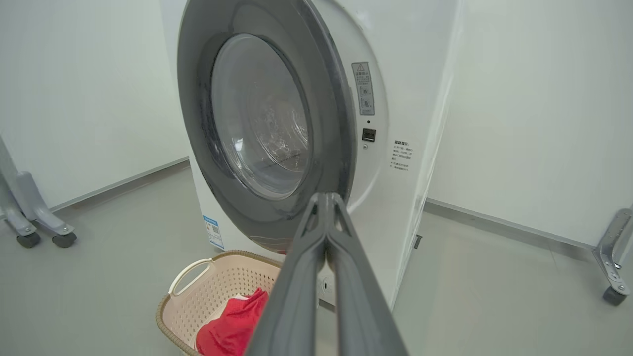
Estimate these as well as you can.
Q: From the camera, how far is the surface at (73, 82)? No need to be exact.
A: Approximately 0.77 m.
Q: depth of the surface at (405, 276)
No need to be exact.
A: Approximately 0.71 m.
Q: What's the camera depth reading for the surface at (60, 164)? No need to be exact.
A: Approximately 0.80 m.
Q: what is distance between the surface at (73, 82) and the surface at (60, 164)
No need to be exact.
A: Approximately 0.28 m.
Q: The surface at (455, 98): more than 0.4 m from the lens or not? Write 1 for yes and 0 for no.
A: 1
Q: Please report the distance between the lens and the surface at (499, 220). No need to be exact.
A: Approximately 0.85 m.
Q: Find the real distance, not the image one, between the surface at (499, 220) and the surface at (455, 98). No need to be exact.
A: Approximately 0.46 m.
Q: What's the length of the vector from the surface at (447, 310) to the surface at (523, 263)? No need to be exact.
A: Approximately 0.38 m.
